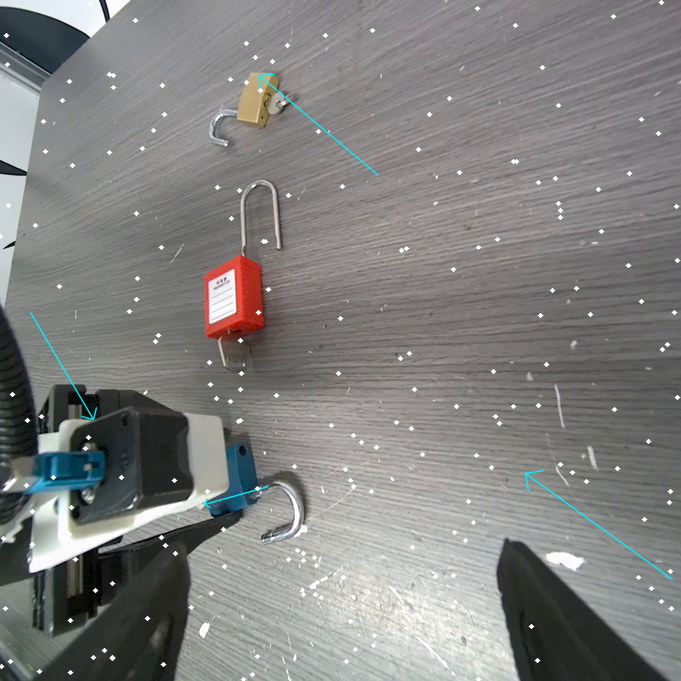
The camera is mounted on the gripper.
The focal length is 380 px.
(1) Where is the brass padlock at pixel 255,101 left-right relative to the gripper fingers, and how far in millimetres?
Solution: Left: 65 mm
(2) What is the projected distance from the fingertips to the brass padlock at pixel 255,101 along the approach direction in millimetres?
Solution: 277 mm
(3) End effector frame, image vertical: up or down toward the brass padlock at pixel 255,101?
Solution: Up
